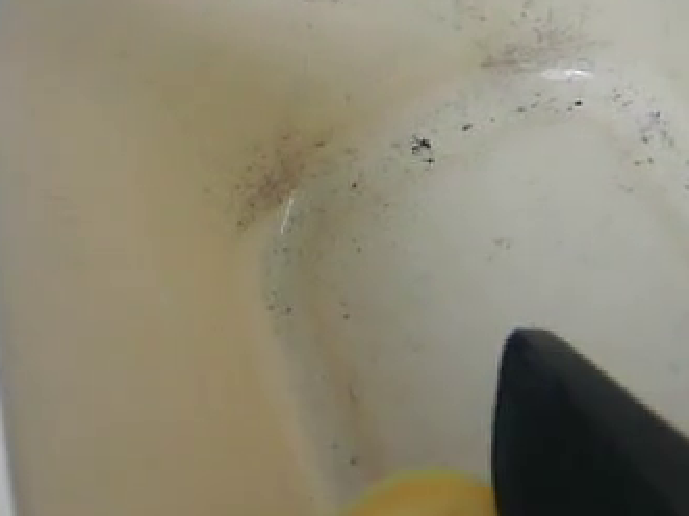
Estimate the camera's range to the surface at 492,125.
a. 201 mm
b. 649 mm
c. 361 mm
c
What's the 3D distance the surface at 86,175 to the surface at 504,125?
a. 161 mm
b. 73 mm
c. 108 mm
a
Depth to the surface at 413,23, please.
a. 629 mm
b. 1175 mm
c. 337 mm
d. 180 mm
c
